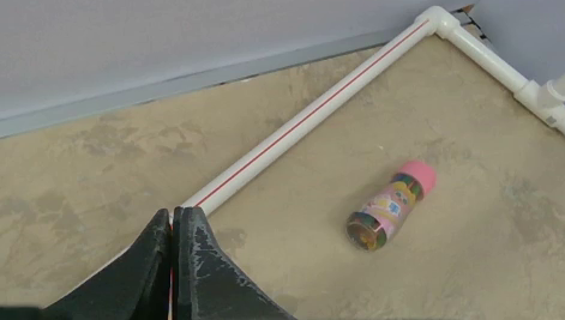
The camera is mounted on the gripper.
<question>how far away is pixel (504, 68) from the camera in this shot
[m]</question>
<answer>Roughly 0.767 m.</answer>
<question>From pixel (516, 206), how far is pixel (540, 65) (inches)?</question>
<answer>Looks like 10.7 in.</answer>
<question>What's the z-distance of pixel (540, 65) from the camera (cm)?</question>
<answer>The depth is 82.9 cm.</answer>
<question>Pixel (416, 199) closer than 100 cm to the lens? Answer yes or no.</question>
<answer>yes</answer>
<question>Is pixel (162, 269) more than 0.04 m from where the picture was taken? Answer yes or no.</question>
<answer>yes</answer>
